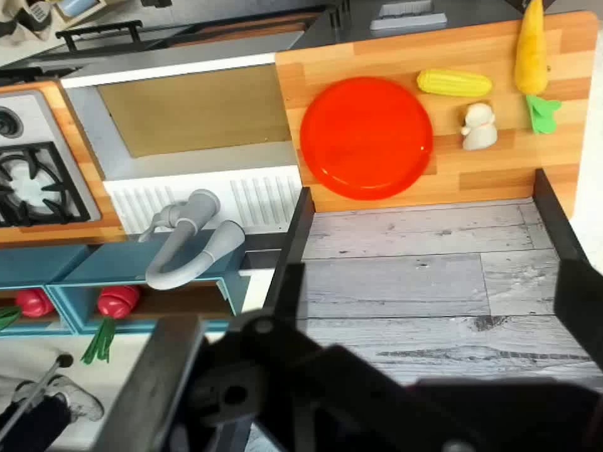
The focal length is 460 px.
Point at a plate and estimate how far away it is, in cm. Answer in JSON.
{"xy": [366, 137], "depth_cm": 65.0}
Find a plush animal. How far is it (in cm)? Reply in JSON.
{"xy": [480, 128], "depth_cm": 59.6}
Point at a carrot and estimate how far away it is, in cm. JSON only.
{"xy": [529, 56], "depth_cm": 53.8}
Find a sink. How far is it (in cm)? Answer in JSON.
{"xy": [205, 159], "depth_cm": 74.7}
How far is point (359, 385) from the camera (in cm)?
8.6
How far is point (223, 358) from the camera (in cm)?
11.1
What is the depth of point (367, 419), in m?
0.078
